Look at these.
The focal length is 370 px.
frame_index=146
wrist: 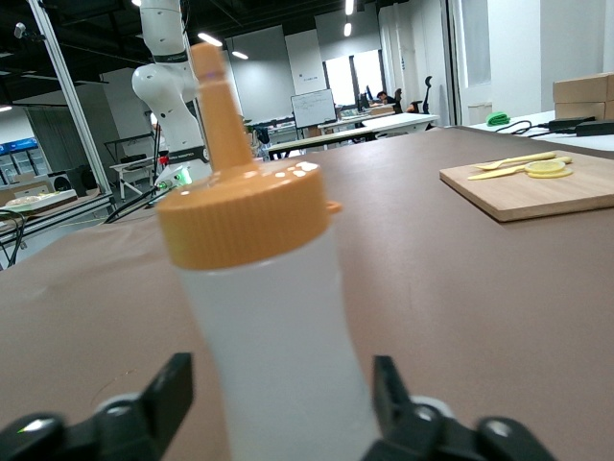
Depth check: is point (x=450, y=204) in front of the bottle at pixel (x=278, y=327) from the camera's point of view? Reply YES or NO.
NO

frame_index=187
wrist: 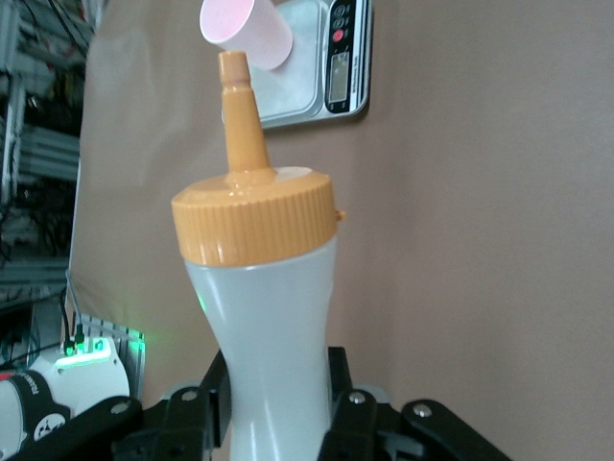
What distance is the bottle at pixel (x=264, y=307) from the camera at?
9.8cm

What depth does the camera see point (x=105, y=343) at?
62.1cm

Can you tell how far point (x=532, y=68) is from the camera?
33.3cm

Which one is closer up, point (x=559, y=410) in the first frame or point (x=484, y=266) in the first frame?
point (x=559, y=410) in the first frame

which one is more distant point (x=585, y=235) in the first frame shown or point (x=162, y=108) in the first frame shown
point (x=162, y=108) in the first frame shown

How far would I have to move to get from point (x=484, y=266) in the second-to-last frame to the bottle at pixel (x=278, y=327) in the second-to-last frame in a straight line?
32.7cm

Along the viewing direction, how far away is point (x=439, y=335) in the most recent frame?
35.7cm

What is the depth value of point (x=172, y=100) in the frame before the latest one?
107.7cm

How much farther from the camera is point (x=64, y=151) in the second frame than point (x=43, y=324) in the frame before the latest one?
91.1cm

